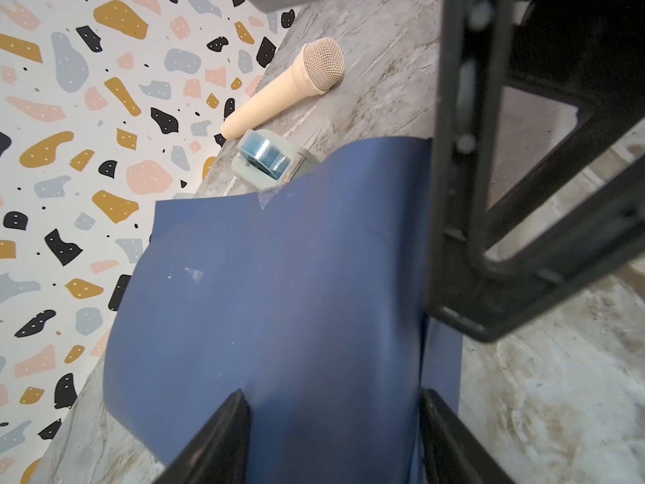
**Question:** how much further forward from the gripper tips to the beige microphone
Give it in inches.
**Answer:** 12

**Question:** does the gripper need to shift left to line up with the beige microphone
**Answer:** Yes

